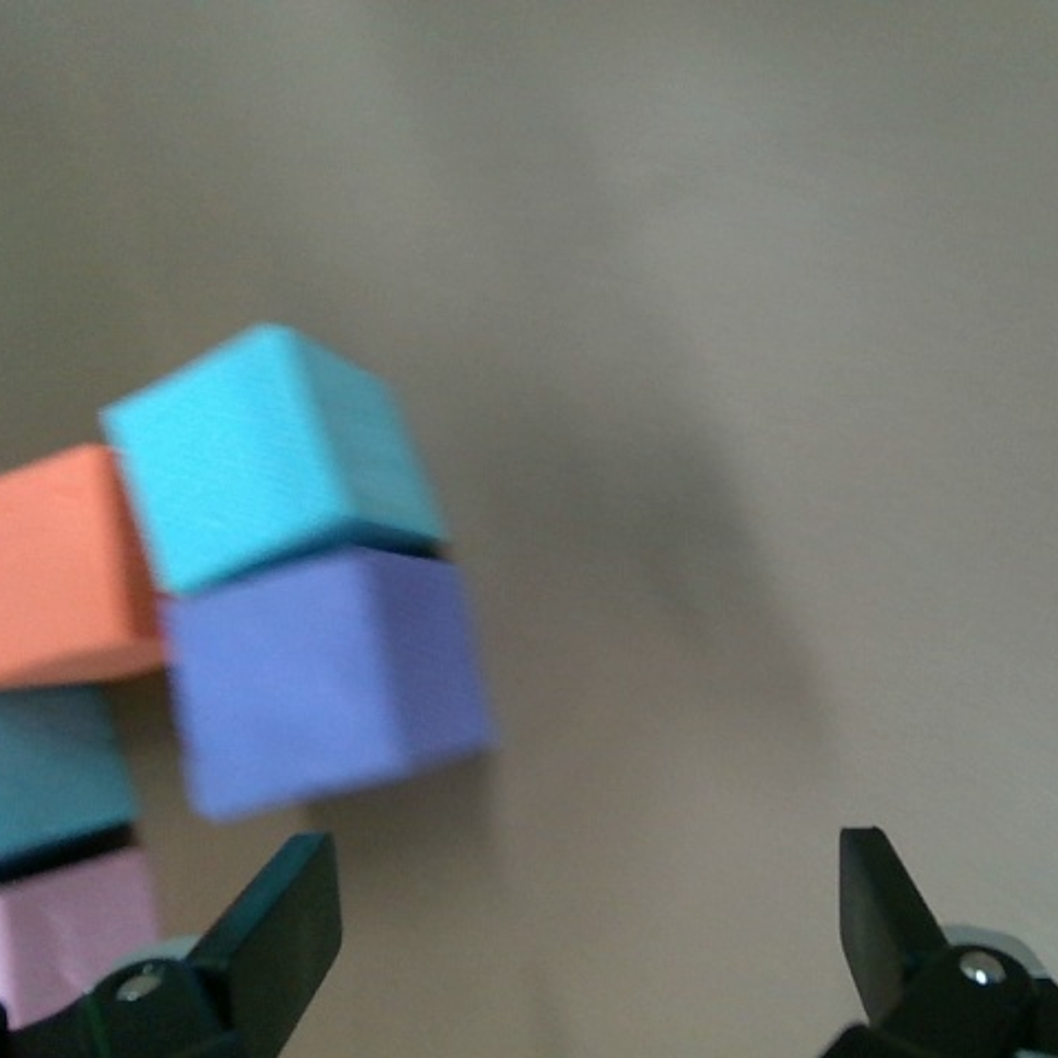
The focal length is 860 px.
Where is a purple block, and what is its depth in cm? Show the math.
Location: (325, 673)
Endpoints: (175, 708), (472, 641)
Apparent span = √((472 − 175)² + (708 − 641)²) = 304 px
True span ≈ 8.5 cm
Distance from the camera = focal length × true span / apparent span = 860 × 8.5 / 304 = 24.0 cm
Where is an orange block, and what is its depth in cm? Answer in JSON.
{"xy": [40, 567], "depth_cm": 24.4}
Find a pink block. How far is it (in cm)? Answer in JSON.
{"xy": [31, 942], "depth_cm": 25.1}
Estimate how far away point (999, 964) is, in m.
0.103
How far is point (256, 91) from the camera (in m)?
0.322
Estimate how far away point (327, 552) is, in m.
0.239
